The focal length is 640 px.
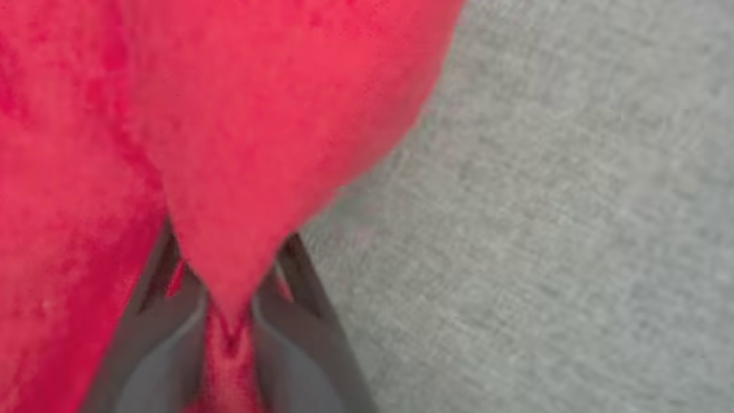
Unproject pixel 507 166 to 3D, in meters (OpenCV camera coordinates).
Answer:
(0.026, -0.008, 0.135)

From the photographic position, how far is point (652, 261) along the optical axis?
13.3 centimetres

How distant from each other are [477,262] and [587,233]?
21 millimetres

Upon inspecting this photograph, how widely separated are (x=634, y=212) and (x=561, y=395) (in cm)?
3.6

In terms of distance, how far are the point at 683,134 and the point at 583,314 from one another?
3.9cm

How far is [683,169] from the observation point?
135mm

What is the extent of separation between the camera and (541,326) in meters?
0.131

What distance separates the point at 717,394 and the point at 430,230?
0.055 meters

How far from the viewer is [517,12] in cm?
14.1

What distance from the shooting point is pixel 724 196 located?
0.135 m

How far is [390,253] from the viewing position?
5.23 inches

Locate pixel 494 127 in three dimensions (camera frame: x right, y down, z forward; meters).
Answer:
(0.024, -0.016, 0.136)

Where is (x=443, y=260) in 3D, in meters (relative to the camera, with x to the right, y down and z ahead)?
(0.014, 0.010, 0.133)

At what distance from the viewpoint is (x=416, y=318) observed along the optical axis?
0.131 meters

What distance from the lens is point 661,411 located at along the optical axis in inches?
5.07

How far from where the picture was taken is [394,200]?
13.4 cm
